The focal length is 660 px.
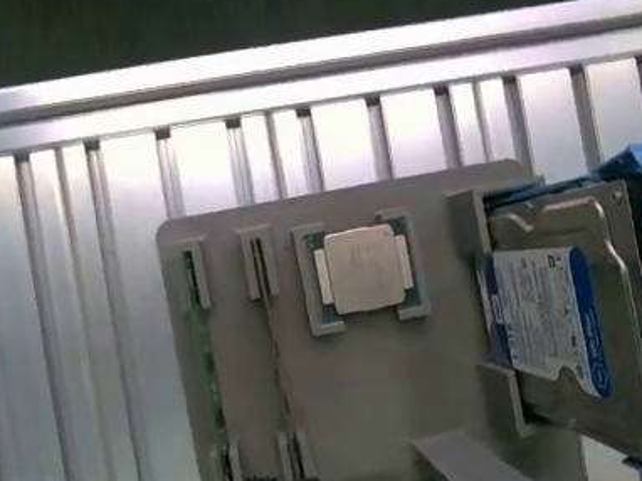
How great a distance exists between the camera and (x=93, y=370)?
35.4cm

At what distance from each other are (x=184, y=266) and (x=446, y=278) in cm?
14.4

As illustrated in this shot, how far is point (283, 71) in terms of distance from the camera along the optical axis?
1.235 feet

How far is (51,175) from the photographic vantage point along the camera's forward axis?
0.356 m

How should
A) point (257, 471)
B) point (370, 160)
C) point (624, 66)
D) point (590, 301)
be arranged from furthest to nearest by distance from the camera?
point (624, 66) > point (370, 160) > point (257, 471) > point (590, 301)

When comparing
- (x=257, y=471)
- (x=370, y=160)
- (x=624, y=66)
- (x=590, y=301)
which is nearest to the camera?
(x=590, y=301)

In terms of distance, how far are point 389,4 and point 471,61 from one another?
952mm

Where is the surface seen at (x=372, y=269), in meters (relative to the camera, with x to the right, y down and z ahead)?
(0.026, 0.016, 0.354)

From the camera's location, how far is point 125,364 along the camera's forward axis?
358 millimetres

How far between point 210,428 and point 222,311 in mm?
63

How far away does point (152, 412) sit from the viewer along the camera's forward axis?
354 millimetres

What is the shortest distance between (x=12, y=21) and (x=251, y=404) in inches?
43.16

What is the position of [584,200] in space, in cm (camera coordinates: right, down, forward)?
(9.6, -1.4, 25.4)

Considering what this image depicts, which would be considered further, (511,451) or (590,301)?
(511,451)

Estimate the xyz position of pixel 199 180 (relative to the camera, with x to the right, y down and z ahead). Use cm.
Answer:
(-6.8, -3.3, 36.5)

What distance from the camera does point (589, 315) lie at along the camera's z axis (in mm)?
264

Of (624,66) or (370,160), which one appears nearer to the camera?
(370,160)

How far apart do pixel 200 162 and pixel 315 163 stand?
64 millimetres

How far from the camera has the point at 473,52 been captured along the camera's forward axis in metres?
0.393

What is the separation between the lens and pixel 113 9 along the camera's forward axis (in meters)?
1.202

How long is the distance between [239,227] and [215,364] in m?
0.075

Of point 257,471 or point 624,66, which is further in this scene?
point 624,66

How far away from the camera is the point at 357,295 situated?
1.157 ft
